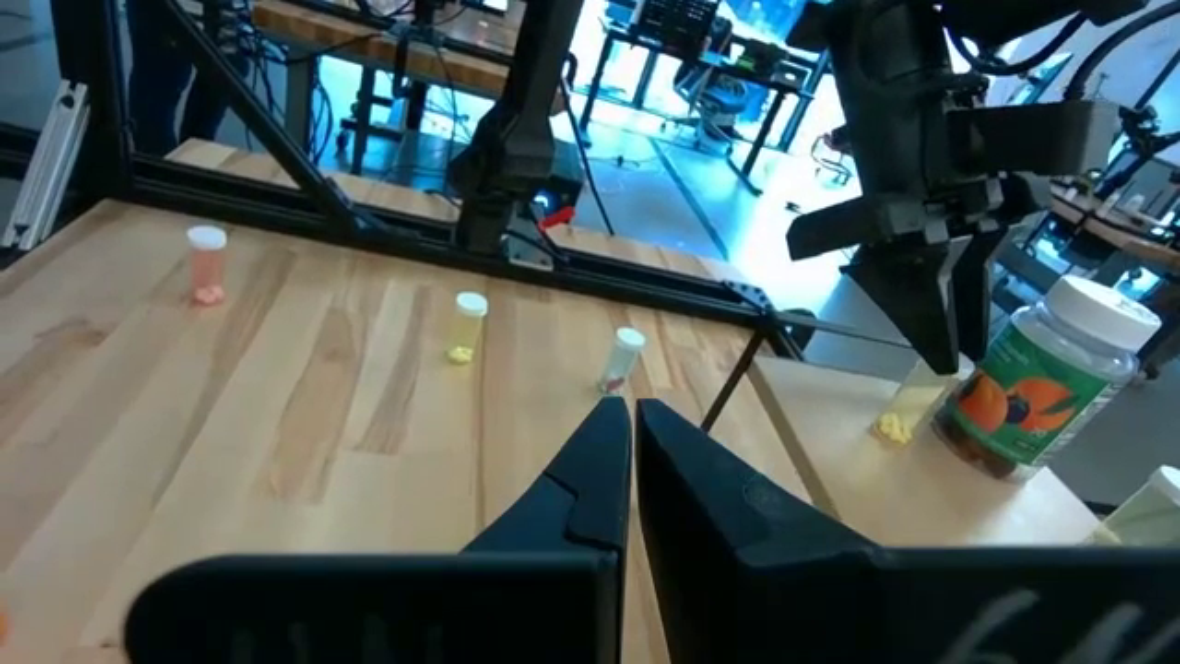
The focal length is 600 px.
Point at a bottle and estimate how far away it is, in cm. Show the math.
Location: (1059, 366)
Opposite edges: (963, 457), (1122, 295)
Apparent size = sqrt((1122 - 963)^2 + (457 - 295)^2) = 227 px
Physical size: about 12.0 cm
Depth = focal length * physical size / apparent size = 600 * 12.0 / 227 = 31.7 cm
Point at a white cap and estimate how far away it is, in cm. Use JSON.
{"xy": [1083, 303], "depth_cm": 31.3}
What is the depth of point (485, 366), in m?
0.54
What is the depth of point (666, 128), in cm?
487.3
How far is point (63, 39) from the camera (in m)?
0.50
